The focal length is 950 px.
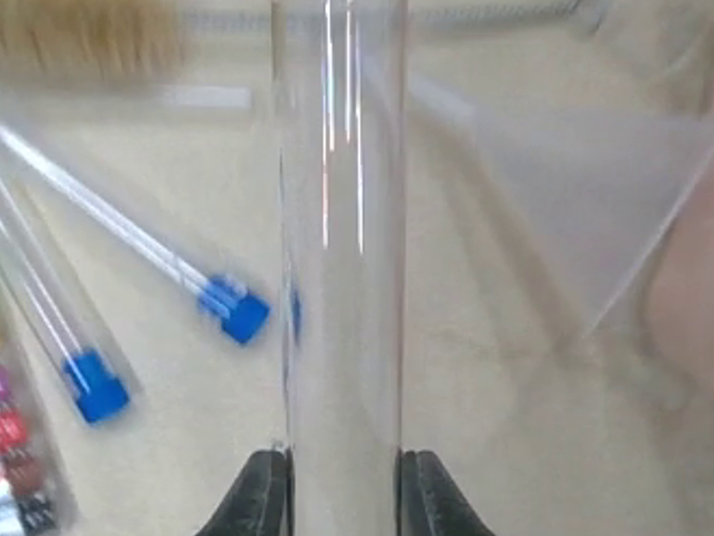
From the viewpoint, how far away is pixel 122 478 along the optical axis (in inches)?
9.61

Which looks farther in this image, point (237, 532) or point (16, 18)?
point (16, 18)

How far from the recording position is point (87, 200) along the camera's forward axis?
24.2 cm

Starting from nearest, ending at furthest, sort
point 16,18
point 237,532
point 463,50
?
point 237,532 → point 16,18 → point 463,50

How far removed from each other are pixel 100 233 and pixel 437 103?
0.308 ft

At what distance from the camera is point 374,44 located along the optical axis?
139 millimetres

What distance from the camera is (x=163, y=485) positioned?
0.806 ft

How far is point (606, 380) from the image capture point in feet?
0.859

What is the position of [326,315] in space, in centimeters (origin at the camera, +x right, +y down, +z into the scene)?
(-0.4, 0.7, 13.9)

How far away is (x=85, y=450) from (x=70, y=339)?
0.029 m

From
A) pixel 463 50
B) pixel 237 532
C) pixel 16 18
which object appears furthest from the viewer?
pixel 463 50

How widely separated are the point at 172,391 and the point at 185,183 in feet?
0.177

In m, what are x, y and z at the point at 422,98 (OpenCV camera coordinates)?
(0.017, -0.044, 0.254)

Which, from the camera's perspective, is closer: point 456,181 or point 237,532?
point 237,532

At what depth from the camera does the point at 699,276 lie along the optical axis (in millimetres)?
226

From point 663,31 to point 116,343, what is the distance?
0.553 ft

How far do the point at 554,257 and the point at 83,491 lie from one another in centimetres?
14.1

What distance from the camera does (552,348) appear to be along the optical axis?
0.260 metres

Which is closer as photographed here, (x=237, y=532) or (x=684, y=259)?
(x=237, y=532)

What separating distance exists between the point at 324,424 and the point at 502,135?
0.137 meters

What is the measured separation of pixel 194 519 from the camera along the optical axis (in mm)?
247

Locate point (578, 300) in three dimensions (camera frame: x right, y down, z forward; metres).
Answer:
(0.061, 0.009, 0.260)

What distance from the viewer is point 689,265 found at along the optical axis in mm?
234
